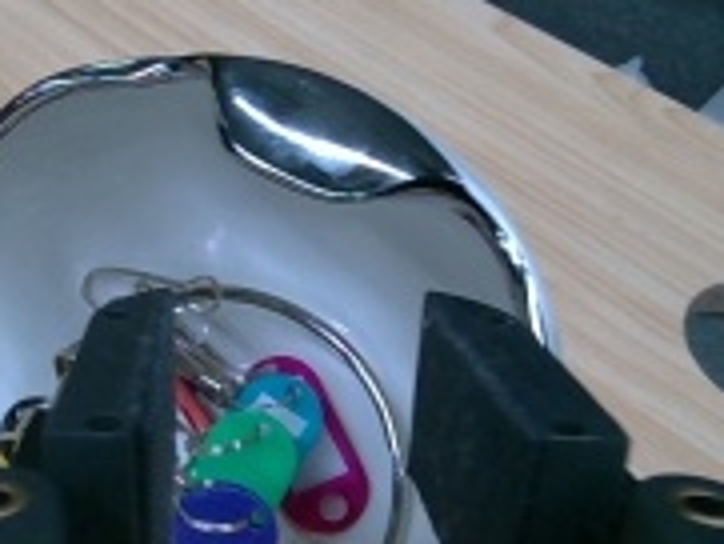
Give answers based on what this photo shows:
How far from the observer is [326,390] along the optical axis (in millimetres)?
213

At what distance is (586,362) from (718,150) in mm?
115

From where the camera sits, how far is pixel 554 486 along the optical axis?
7.7 cm

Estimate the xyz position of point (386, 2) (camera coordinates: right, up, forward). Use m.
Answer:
(0.008, 0.110, 0.370)

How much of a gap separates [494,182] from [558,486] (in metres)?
0.247

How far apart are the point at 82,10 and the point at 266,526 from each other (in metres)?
0.244

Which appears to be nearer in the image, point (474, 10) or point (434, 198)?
point (434, 198)

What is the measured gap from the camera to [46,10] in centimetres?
34.1

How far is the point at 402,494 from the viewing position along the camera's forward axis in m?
0.200

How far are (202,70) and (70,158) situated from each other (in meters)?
0.040

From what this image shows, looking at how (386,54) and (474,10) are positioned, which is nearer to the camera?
(386,54)

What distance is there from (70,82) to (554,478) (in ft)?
0.423

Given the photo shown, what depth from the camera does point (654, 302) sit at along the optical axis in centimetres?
29.5

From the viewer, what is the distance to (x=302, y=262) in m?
0.214

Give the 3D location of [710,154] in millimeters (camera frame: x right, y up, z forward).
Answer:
(124, 42, 341)

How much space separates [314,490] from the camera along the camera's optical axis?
0.202m

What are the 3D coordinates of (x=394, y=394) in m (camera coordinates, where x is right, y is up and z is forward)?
(0.007, -0.030, 0.212)

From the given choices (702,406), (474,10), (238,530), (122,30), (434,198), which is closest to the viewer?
(434,198)

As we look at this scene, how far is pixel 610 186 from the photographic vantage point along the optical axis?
0.325m

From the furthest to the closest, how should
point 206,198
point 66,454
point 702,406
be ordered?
point 702,406 > point 206,198 > point 66,454

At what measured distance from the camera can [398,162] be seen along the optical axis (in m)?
0.151

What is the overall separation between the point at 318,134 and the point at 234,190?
5.7 cm

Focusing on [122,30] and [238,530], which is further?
[122,30]
